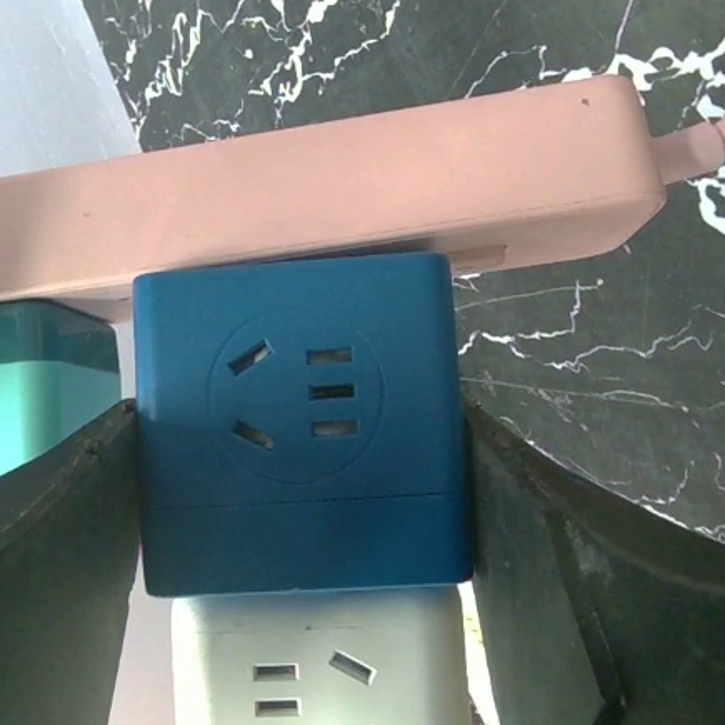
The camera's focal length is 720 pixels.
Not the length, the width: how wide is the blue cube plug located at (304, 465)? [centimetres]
5.6 centimetres
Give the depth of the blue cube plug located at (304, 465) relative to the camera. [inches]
4.9 inches
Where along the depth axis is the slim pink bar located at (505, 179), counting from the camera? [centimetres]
13.2 centimetres
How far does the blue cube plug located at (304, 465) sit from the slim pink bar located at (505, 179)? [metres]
0.064 metres
